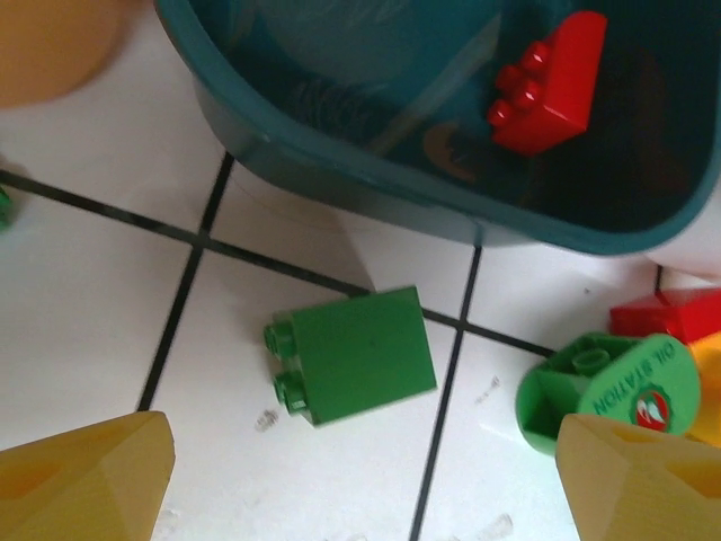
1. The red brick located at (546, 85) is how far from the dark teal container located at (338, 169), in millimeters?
Estimated: 104 millimeters.
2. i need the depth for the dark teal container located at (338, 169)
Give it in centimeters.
That's 9.2 centimeters.
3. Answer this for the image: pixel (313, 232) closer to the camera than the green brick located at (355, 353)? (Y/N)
N
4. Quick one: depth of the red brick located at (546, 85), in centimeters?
15.4 centimeters or so.
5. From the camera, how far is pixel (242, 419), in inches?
Maybe 5.6 inches.
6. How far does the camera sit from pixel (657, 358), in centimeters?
Depth: 16.2 centimeters.
